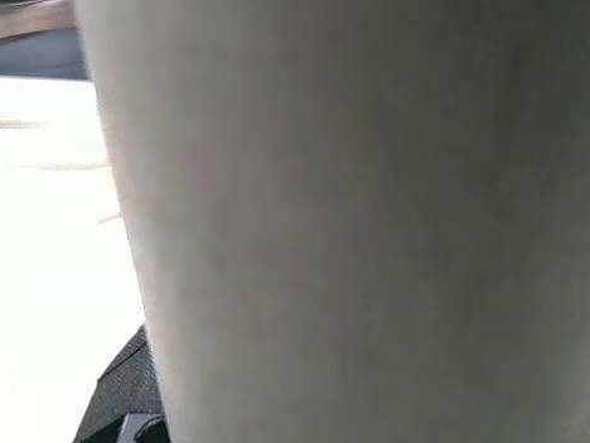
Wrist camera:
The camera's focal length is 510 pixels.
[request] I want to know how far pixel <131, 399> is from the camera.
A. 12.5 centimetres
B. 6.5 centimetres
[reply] B. 6.5 centimetres
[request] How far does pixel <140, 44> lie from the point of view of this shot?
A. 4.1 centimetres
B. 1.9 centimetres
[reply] A. 4.1 centimetres
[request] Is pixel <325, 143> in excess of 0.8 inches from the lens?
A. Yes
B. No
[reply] A. Yes
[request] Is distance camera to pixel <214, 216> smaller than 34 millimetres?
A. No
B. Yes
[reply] A. No
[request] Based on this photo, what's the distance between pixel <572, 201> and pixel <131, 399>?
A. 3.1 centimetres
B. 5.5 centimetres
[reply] B. 5.5 centimetres
